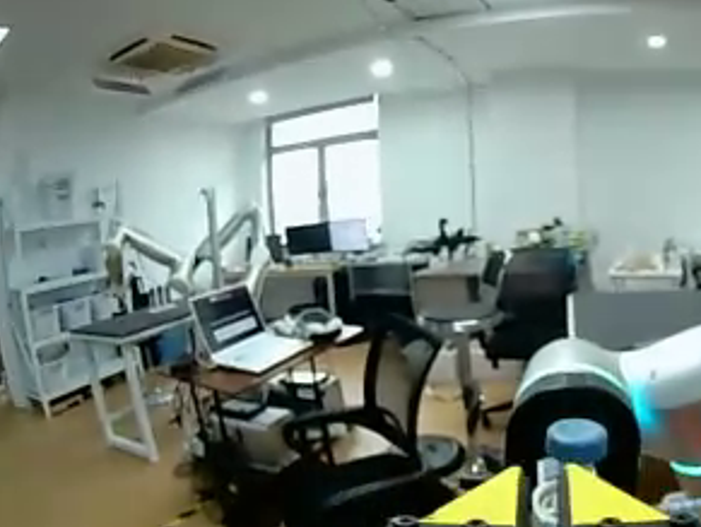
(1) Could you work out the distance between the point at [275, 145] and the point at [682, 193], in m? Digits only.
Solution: 4.628
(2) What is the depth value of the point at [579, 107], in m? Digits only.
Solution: 4.421
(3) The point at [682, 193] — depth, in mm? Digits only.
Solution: 4030
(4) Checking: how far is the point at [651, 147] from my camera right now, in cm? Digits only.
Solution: 413.0
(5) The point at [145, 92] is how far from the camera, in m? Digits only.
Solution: 4.226
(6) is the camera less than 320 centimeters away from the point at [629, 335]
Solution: Yes
